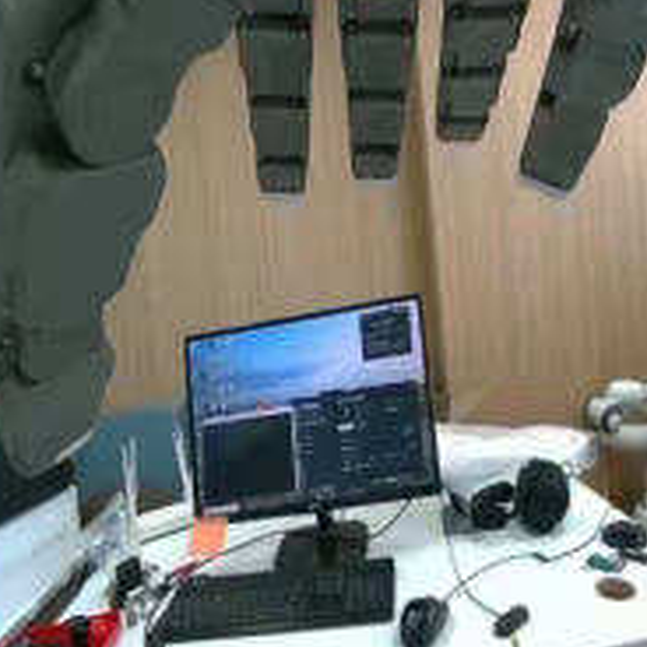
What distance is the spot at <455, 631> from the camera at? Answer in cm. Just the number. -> 75.2
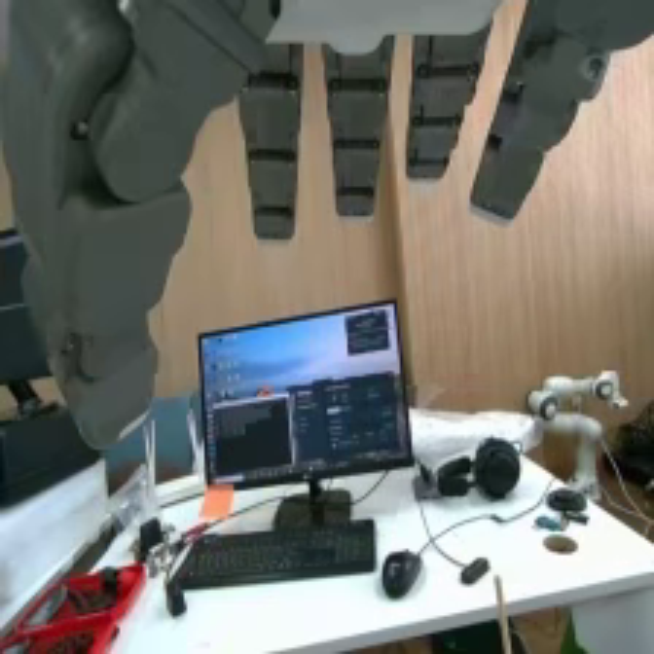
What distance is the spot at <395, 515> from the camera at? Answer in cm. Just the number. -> 98.7
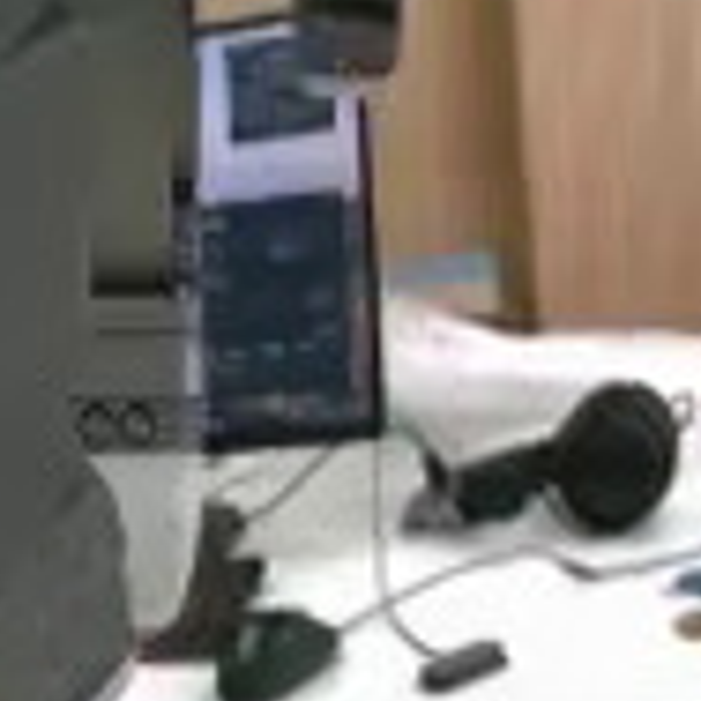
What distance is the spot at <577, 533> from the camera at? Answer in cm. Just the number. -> 96.2
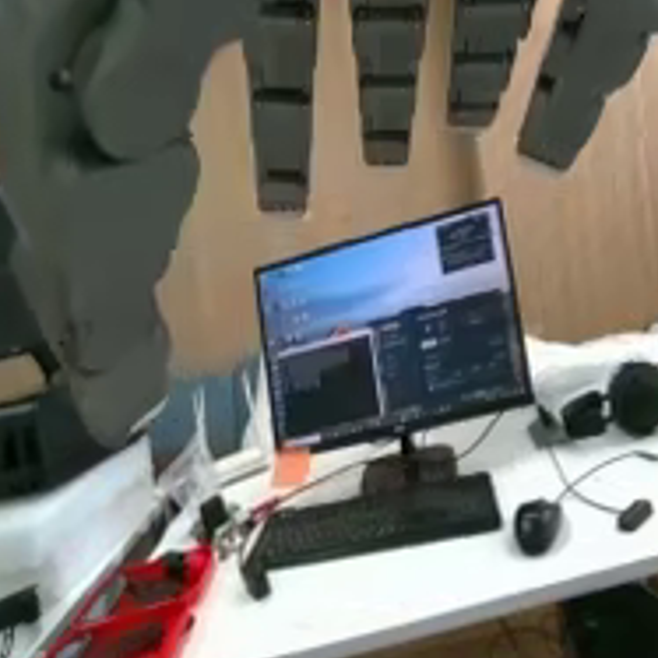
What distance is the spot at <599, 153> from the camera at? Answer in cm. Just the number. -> 239.2
